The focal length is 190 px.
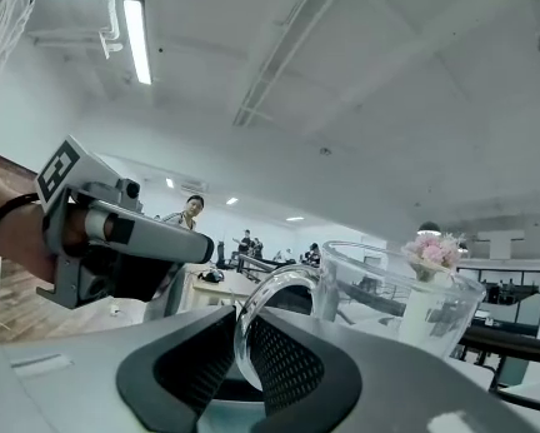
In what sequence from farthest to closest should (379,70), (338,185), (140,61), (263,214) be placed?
(263,214), (338,185), (379,70), (140,61)

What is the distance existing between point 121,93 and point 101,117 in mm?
588

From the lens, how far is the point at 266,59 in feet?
6.30

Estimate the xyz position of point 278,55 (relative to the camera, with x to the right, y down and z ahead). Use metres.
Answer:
(0.152, -1.973, 1.932)

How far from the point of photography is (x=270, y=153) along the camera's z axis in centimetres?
356.2

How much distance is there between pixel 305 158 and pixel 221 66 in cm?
231.2

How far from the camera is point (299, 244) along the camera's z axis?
5822 millimetres

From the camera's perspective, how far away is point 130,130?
104.08 inches

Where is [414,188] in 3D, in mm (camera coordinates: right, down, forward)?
(3340, -637, 3875)

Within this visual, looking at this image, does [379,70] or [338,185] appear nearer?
[379,70]

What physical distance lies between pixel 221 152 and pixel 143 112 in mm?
1666

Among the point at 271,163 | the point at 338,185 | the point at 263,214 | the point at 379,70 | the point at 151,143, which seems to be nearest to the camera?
the point at 379,70

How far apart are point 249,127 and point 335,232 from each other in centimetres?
399.5

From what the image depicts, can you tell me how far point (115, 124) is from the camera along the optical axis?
2.53 metres

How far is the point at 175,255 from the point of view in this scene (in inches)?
5.43

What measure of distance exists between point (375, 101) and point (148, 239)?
130.10 inches

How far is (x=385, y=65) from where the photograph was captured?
1.81 meters

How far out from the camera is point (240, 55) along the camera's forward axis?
77.70 inches

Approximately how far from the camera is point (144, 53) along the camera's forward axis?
4.396ft

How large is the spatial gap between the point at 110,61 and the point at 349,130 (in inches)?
161.34

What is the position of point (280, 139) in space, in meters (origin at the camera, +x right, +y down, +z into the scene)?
(0.231, -1.524, 3.623)

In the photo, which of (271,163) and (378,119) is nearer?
(378,119)

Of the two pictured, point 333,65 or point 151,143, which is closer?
point 333,65
